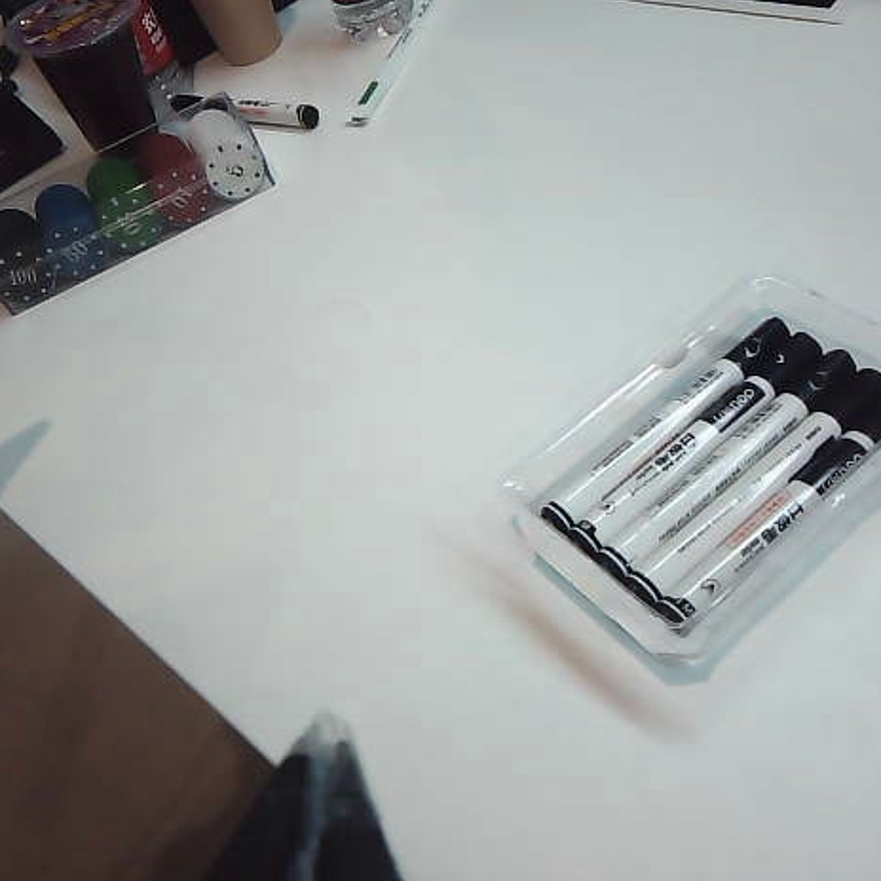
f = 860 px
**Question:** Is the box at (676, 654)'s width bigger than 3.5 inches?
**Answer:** Yes

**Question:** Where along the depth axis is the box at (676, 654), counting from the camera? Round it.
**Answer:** 12 inches

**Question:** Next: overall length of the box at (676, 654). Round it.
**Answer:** 7 inches

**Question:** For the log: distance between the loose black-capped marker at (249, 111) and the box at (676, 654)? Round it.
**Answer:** 20 inches

